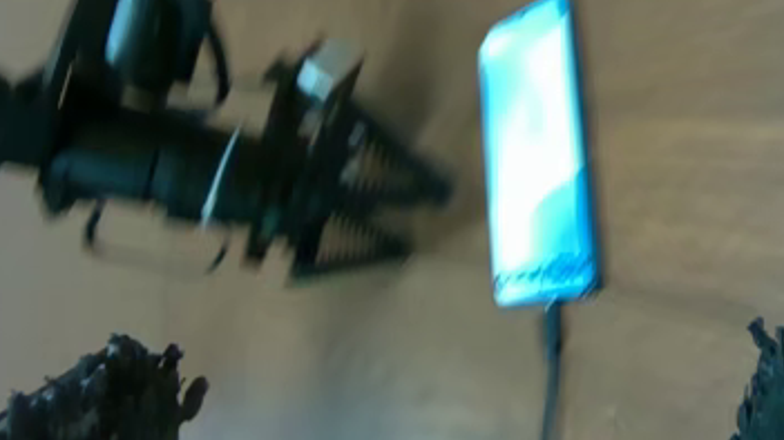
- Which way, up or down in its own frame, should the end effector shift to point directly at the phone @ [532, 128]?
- down
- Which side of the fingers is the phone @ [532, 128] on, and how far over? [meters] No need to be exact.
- right 0.03 m
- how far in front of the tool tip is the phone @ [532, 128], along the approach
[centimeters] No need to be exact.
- 28 cm
